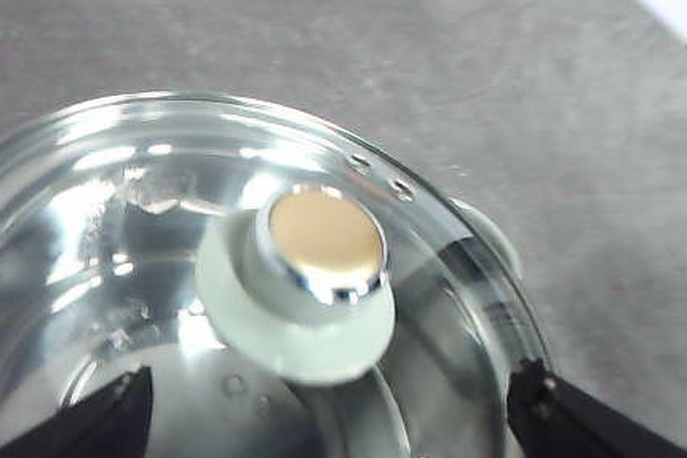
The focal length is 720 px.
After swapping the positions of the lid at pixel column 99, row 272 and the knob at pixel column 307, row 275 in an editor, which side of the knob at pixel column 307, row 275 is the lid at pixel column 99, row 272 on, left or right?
Right
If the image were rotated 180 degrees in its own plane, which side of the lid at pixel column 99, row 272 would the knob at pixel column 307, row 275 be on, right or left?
Left
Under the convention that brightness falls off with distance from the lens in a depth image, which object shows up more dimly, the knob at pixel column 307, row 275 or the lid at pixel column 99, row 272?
The lid
